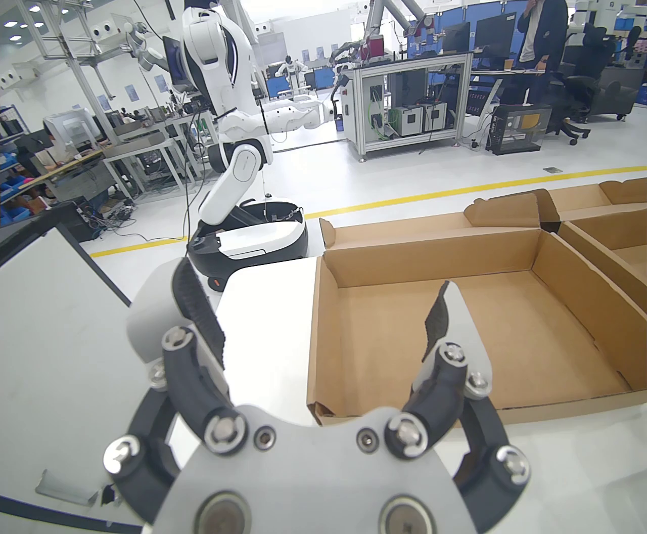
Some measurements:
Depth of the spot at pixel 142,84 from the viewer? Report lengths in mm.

~3938 mm

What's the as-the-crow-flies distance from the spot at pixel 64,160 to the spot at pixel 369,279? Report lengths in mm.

~4126 mm

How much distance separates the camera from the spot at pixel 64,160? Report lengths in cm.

~269.7 cm

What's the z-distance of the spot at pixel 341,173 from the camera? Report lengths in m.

~2.755 m

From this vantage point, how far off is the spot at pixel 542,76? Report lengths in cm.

~233.5 cm

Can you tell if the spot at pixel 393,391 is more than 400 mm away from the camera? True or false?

false

